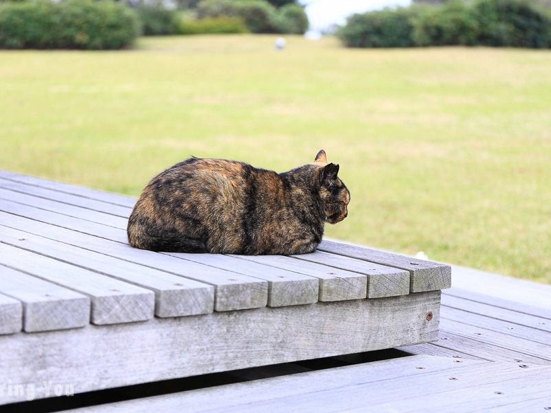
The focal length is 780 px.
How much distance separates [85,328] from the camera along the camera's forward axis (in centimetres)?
247

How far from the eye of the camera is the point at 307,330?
3022 mm

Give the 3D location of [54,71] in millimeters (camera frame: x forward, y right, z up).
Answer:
(25409, -7240, 4403)

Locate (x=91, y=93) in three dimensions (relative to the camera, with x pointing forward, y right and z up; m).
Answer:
(21.28, -5.04, 3.10)

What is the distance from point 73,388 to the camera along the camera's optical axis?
8.16ft

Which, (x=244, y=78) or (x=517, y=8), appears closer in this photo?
(x=244, y=78)

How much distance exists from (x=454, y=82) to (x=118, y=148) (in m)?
12.6

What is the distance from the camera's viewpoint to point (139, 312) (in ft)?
8.32

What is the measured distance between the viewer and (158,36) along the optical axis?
126 ft

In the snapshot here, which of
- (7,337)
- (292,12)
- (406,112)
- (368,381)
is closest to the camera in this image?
(7,337)

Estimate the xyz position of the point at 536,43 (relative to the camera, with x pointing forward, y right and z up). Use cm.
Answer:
(3128, 1048, 656)

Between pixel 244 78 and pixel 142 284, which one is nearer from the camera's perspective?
pixel 142 284

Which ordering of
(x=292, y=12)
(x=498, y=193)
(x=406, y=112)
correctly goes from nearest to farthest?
(x=498, y=193)
(x=406, y=112)
(x=292, y=12)

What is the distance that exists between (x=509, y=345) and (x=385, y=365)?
715mm

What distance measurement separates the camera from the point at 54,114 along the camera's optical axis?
1812 cm

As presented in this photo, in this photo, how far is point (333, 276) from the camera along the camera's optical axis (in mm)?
3021

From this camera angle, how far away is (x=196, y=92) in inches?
858

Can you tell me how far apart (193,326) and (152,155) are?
10967 mm

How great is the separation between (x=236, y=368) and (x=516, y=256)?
5.20m

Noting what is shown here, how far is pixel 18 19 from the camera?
31.8 m

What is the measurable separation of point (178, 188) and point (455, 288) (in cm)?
213

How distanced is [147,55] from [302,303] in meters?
27.6

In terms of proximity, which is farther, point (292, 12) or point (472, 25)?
point (292, 12)
